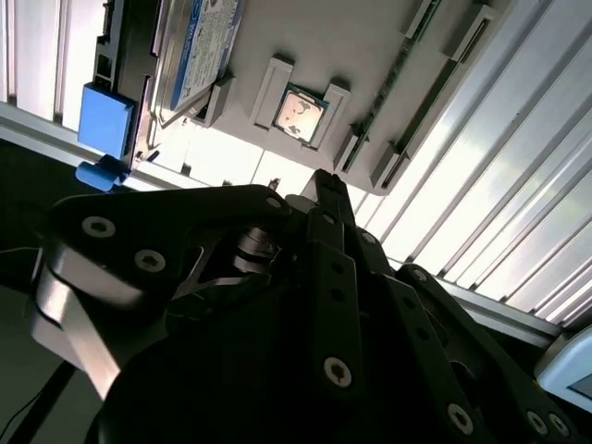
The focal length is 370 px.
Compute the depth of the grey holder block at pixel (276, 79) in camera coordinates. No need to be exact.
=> 28 centimetres.
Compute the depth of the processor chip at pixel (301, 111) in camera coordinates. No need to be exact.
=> 29 centimetres.
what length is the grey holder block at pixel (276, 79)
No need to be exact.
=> 5 centimetres.
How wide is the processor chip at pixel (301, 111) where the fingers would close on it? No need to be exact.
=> 3 centimetres.
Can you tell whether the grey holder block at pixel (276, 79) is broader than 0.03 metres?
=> No.
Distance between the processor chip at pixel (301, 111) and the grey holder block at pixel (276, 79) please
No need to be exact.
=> 3 centimetres.
